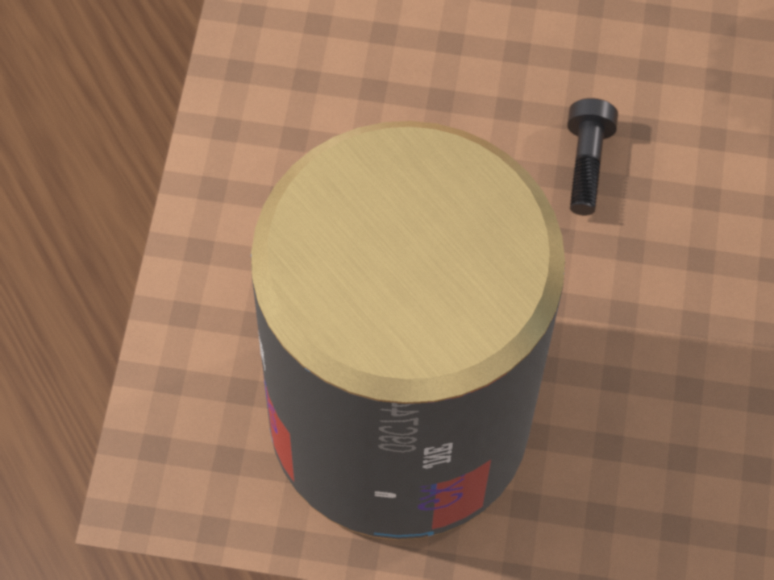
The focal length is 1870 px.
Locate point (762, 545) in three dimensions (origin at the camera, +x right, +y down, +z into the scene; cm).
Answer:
(10.5, 7.1, 52.3)

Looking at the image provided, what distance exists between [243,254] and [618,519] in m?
0.136

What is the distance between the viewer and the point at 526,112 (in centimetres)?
58.2

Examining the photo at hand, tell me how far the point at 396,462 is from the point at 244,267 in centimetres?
11.7

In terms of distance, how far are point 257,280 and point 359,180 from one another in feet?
0.114

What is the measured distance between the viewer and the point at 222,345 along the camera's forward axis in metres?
0.547

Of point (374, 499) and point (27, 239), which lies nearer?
point (374, 499)

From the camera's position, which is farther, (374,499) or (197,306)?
(197,306)

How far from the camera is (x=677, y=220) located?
1.859 feet

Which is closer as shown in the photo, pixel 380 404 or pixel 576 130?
pixel 380 404

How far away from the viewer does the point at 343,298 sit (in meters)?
0.433

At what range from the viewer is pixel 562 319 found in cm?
55.2

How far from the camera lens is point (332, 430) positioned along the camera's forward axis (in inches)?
17.91

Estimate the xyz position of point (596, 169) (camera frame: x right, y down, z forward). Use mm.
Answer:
(63, -36, 562)

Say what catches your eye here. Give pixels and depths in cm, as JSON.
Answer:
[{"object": "bolt", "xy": [591, 135], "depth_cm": 56.6}]

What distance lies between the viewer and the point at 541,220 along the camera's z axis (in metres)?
0.442

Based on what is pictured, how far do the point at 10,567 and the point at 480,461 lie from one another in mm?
772

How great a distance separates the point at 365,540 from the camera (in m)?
0.522
